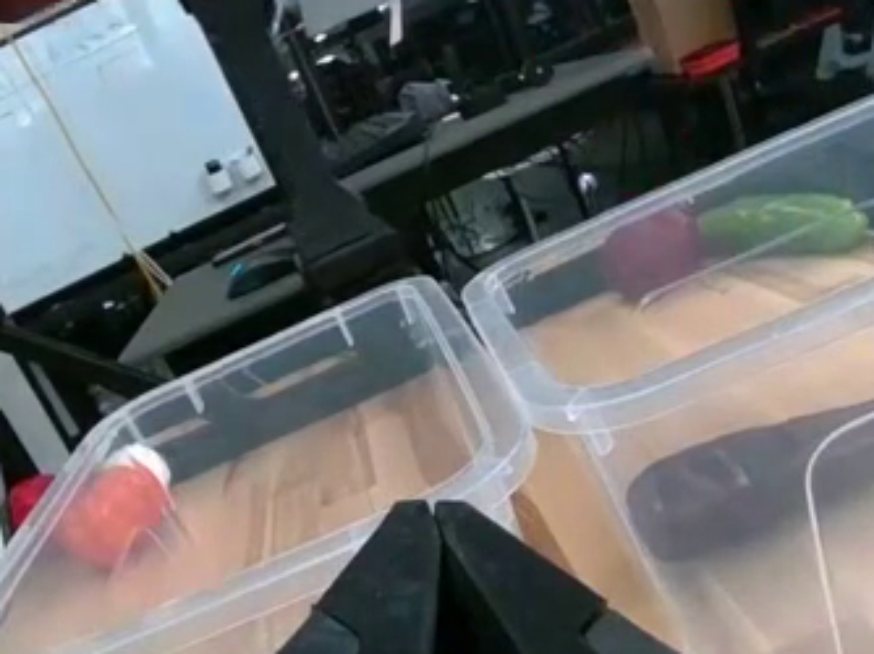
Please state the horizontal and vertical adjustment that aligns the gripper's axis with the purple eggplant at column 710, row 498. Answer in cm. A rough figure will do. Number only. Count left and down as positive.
(-8, 5)

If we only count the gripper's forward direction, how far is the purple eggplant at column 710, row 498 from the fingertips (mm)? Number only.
105

